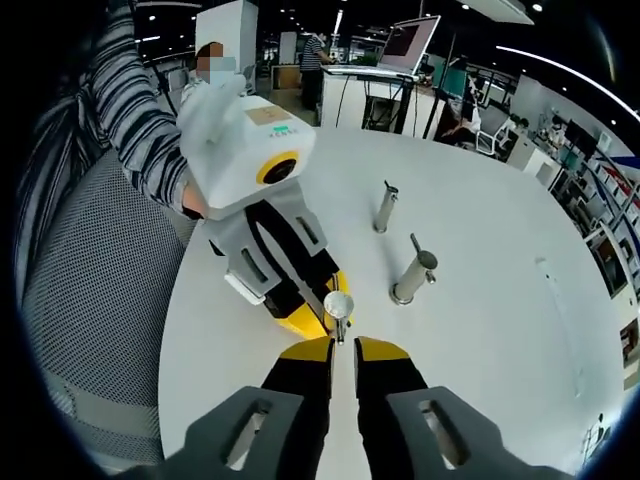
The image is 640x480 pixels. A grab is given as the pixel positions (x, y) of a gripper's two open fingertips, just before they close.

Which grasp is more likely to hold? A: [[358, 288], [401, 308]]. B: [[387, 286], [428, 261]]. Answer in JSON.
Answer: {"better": "B", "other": "misses"}

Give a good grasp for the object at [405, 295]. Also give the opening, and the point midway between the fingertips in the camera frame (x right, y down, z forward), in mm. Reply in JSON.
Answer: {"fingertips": [[403, 253], [433, 314]], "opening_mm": 67, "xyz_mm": [77, 34, 180]}

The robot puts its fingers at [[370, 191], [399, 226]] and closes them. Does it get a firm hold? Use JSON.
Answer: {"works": true}

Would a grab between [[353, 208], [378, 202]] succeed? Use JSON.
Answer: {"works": false, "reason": "finger_hits_object"}

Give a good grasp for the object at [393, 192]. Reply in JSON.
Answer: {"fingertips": [[372, 210], [395, 205]]}

